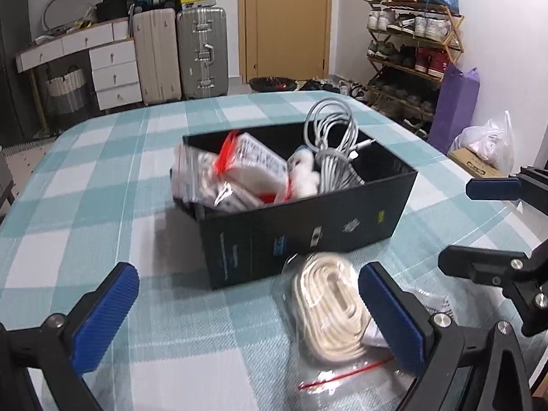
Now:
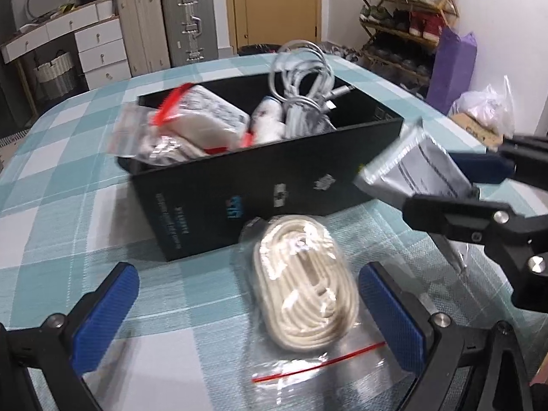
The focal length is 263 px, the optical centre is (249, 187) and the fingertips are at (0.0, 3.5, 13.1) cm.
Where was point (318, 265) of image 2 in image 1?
[346, 294]
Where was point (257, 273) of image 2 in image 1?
[297, 301]
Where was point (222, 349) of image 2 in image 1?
[266, 365]
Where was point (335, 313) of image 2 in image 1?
[361, 332]
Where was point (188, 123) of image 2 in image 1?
[245, 173]
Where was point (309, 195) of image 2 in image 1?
[338, 236]
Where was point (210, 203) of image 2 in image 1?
[260, 242]
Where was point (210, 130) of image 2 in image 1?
[263, 180]
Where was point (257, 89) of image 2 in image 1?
[290, 137]
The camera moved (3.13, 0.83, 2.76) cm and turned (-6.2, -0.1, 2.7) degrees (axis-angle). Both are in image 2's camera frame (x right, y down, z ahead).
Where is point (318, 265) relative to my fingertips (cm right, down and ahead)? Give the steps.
Match in image 1: (346, 294)
Lens distortion: too large to triangulate
Depth ≈ 14.4 cm
Right of the camera ≈ 4.0 cm
Down from the camera ≈ 4.5 cm
Offset = (right, down, depth) − fingertips = (4.0, 4.5, 14.4) − (0.0, 3.5, 13.1) = (4.0, 1.0, 1.3) cm
Between the fingers? maybe
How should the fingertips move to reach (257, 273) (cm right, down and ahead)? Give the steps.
Match in image 1: (297, 301)
Lens distortion: too large to triangulate
Depth ≈ 14.3 cm
Right of the camera = (x − centre x) × depth / focal length = (257 − 249) × 14.3 / 263 = 0.4 cm
Down from the camera = (y − centre y) × depth / focal length = (273 − 187) × 14.3 / 263 = 4.7 cm
Offset = (right, down, depth) − fingertips = (0.4, 4.7, 14.3) − (0.0, 3.5, 13.1) = (0.4, 1.2, 1.2) cm
Between the fingers? maybe
